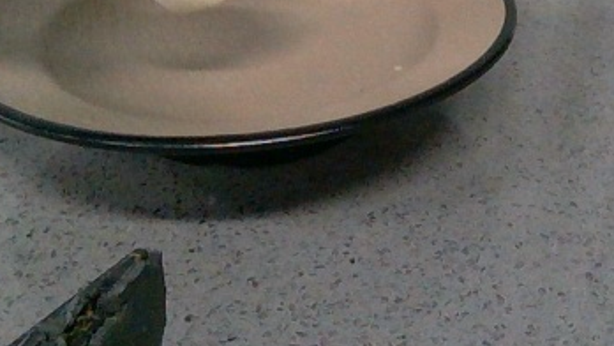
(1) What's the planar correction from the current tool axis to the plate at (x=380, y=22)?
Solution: 6mm left, 56mm down
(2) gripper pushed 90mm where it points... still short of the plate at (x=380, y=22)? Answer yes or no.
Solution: yes
